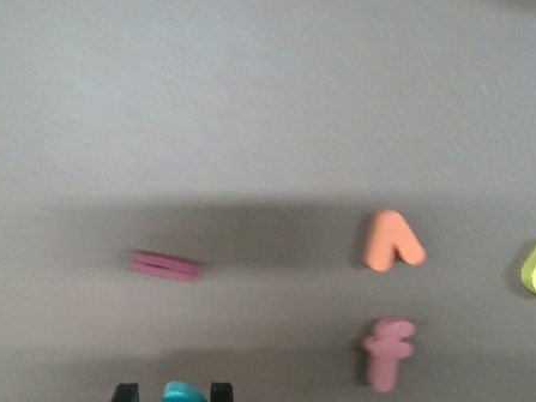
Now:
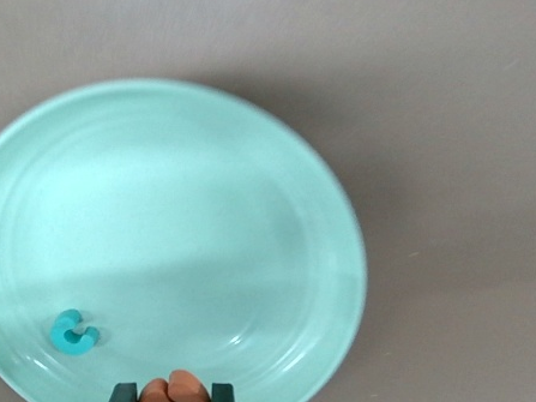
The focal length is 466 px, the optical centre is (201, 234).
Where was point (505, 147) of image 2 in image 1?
out of view
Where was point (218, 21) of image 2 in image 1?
out of view
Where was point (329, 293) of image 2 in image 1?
out of view
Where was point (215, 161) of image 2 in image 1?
out of view
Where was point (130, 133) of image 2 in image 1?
out of view
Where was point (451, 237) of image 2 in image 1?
out of view
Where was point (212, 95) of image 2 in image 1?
out of view
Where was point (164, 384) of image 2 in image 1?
moved
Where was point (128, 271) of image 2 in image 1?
out of view
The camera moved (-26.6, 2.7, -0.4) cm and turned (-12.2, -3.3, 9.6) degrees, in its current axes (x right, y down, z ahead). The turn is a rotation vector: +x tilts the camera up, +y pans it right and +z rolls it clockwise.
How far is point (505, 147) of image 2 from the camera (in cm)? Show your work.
In image 1: out of view, so can't triangulate
Depth ≈ 21.6 cm
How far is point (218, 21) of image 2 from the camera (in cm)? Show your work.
In image 1: out of view, so can't triangulate
Depth ≈ 20.0 cm
